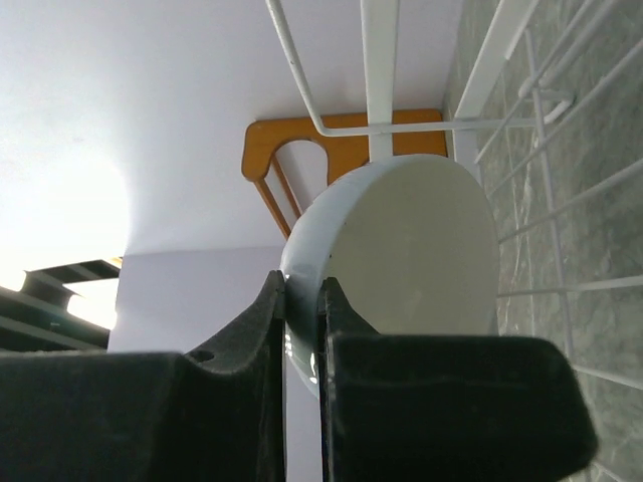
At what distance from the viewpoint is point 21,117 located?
59.3 cm

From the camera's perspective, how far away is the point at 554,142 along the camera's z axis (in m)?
0.234

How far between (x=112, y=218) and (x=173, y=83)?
49.9 cm

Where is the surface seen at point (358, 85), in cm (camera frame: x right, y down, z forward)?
(4.2, -21.9, 56.8)

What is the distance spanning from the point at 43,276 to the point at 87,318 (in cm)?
44.9

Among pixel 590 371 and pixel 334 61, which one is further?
pixel 334 61

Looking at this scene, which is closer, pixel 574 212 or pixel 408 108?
pixel 574 212

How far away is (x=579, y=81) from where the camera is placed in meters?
0.203

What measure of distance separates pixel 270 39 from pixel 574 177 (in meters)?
0.403

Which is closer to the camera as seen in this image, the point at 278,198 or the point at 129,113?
the point at 129,113

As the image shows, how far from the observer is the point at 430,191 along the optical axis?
0.162 metres

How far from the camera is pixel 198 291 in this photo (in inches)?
43.20

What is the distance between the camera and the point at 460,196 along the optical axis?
16.9 centimetres

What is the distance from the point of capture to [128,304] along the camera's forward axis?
1.121m

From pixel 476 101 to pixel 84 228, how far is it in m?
0.998

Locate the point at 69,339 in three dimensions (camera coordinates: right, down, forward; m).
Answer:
(-1.624, 0.638, 2.448)

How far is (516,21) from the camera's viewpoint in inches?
6.98
